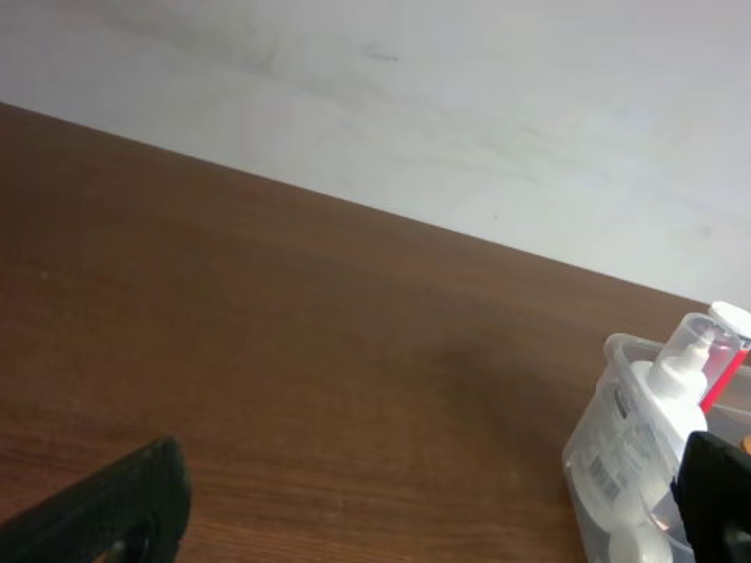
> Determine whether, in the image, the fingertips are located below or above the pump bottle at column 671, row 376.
The fingertips appear below the pump bottle at column 671, row 376 in the image.
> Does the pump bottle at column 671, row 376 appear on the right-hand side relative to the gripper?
Yes
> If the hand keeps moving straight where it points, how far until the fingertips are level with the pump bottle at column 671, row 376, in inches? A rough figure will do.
About 6 inches, forward only.
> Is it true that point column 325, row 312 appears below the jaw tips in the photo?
No.
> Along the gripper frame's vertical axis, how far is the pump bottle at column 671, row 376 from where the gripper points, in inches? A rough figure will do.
Move 4 inches down.
